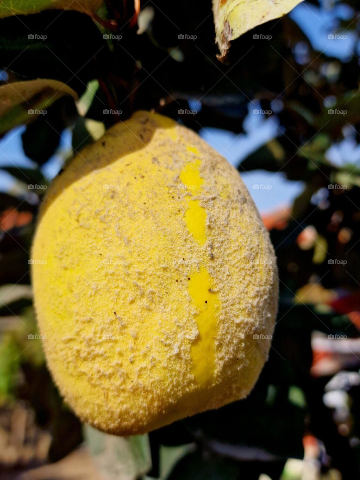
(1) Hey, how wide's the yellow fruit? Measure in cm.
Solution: about 7.4 cm
